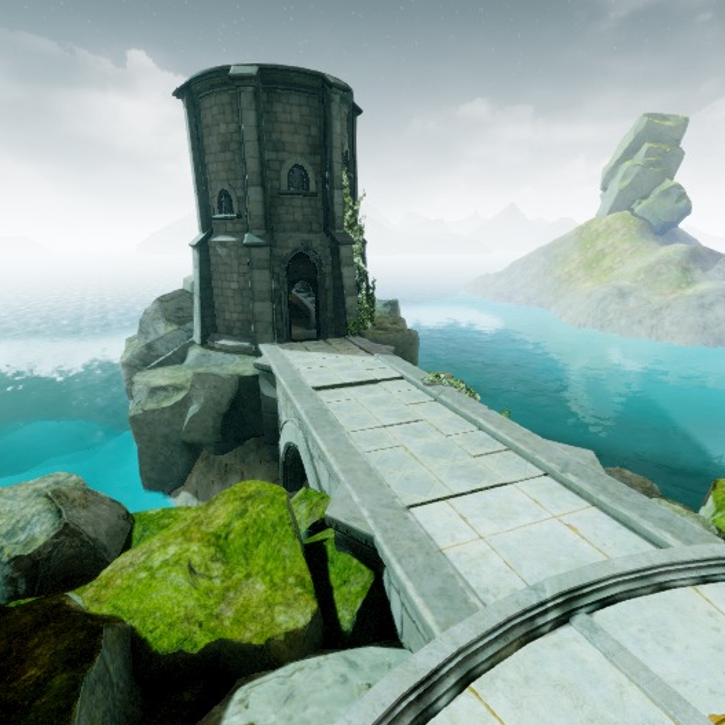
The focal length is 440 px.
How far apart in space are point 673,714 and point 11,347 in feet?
329

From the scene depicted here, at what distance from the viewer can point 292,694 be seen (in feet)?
14.9

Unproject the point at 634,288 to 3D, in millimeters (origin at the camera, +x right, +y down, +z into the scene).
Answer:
(28237, -7662, 44968)

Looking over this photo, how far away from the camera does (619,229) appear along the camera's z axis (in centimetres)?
5947

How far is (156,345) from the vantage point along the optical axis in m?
20.6

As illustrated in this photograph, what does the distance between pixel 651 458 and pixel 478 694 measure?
33.6 meters

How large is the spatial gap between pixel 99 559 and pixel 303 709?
4.18 m

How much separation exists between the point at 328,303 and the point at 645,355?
33205 mm

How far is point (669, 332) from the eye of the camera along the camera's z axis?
38816 millimetres

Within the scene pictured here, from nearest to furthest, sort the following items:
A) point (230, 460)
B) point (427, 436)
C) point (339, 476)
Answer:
1. point (339, 476)
2. point (427, 436)
3. point (230, 460)

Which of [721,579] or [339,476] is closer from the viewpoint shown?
[721,579]

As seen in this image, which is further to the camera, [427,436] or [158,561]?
[427,436]

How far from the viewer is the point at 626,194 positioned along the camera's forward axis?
62492 millimetres

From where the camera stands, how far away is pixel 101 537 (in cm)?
693

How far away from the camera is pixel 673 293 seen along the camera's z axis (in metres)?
42.0

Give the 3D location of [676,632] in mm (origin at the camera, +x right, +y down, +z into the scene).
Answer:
(3260, 2801, 4424)

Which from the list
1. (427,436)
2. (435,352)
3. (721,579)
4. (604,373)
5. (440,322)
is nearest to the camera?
(721,579)

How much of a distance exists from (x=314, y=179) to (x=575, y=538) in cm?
1556

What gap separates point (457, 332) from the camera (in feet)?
206

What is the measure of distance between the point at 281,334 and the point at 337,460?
35.8 feet

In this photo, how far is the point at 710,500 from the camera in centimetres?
1092

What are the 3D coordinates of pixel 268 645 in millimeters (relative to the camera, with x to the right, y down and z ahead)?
(-1071, 3265, 5030)

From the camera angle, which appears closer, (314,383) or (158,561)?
(158,561)
